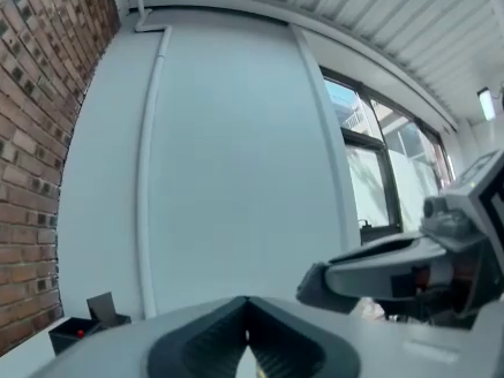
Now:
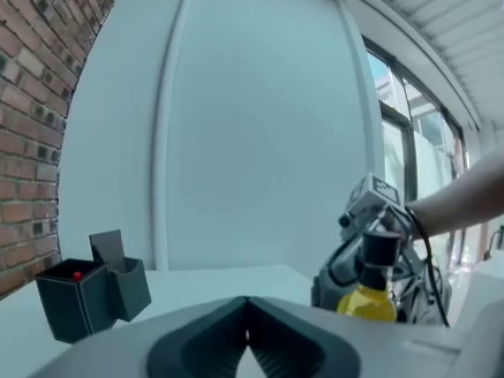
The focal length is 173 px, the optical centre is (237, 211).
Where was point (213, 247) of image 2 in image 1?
[196, 292]
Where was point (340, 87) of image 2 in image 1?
[301, 125]
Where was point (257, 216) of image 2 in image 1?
[233, 260]
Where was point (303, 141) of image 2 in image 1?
[269, 185]
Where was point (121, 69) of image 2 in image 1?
[101, 137]
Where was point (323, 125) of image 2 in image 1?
[287, 166]
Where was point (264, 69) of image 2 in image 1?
[227, 123]
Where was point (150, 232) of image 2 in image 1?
[138, 283]
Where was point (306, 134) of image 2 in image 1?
[270, 178]
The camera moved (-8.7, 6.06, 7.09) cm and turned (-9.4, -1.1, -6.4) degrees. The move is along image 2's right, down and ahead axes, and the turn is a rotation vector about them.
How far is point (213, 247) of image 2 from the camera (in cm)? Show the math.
In image 1: (196, 292)
Lens distortion: too large to triangulate
Depth ≈ 56.4 cm
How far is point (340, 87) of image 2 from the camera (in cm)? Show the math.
In image 1: (301, 125)
Lens distortion: too large to triangulate
Depth ≈ 62.8 cm
